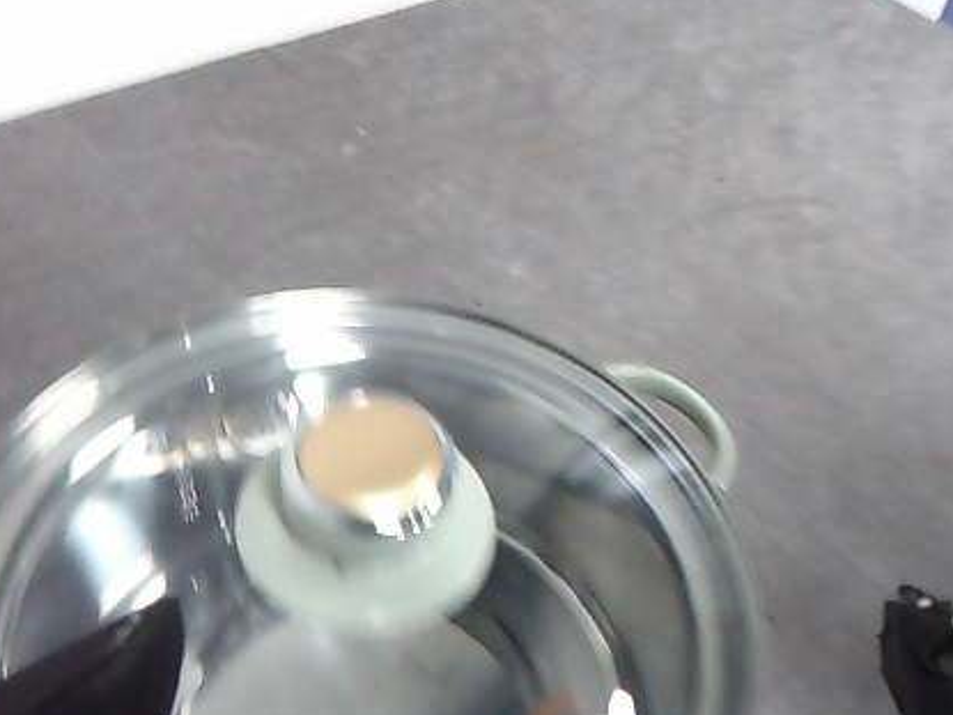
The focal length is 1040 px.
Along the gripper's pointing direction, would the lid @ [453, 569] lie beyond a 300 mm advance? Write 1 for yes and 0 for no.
0
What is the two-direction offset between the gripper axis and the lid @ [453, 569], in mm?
24 to the left / 72 down
